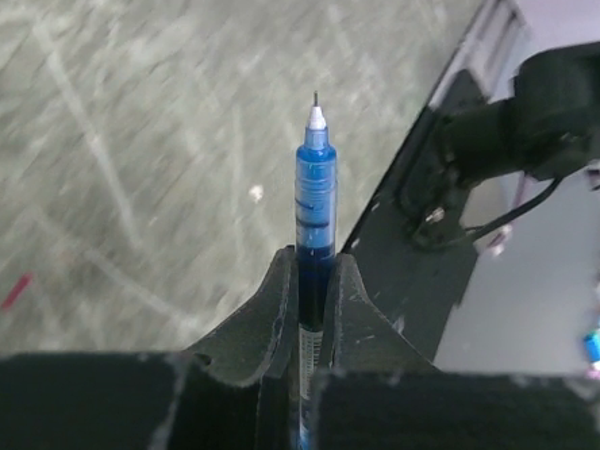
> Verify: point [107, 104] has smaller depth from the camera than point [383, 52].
Yep.
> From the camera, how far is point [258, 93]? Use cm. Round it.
34 centimetres.
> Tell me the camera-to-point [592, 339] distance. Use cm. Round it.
59 centimetres.
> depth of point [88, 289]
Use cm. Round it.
25 centimetres.
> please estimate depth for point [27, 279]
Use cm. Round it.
23 centimetres.
